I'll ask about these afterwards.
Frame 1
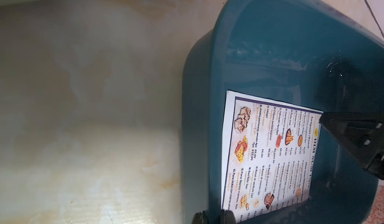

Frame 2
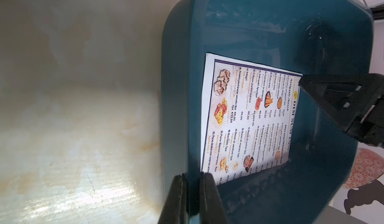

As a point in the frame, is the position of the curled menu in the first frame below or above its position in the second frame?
below
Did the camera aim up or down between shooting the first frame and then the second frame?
down
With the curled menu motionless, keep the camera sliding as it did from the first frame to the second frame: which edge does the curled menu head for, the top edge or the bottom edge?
the top edge
